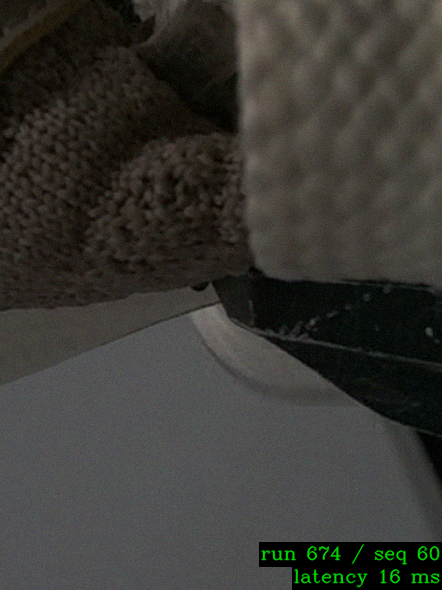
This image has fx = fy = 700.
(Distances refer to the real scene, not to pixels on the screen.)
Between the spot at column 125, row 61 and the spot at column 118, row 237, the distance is 0.6 inches.
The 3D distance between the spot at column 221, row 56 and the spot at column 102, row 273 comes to 0.9 inches.
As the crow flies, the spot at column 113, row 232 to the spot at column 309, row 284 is 0.7 inches.
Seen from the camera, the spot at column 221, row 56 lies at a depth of 2.6 inches.
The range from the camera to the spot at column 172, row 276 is 2.6 inches.
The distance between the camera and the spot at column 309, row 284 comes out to 2.6 inches.
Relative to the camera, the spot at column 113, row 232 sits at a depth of 2.4 inches.
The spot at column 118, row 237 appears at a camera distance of 2.4 inches.
